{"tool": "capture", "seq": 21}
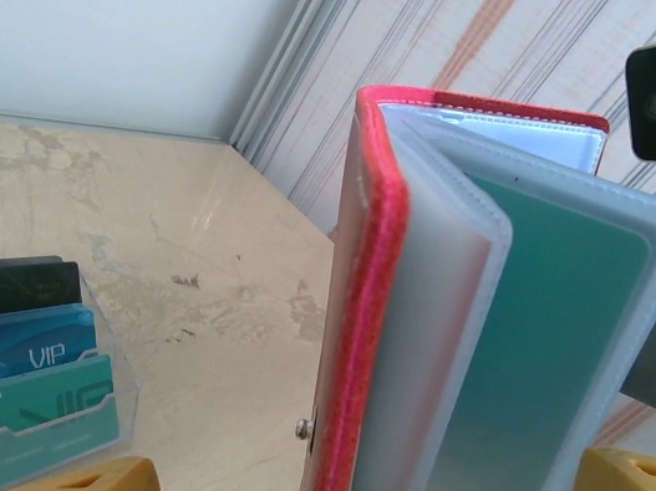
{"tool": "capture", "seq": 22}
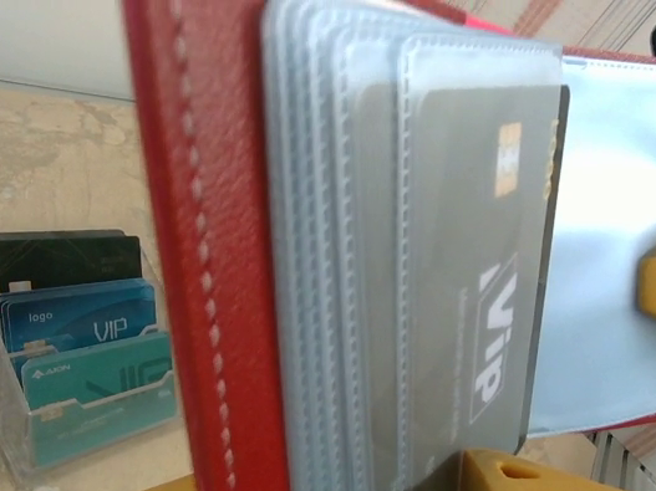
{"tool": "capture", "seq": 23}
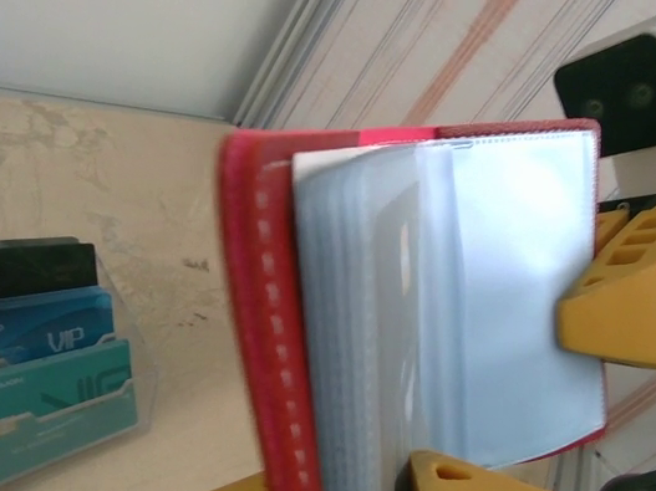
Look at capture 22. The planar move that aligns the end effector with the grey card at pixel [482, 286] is 2 cm right and 4 cm up.
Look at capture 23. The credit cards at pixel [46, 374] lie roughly 25 cm from the fingertips.
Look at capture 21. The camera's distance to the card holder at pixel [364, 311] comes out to 6 cm.
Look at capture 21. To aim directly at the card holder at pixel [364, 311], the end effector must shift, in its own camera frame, up.
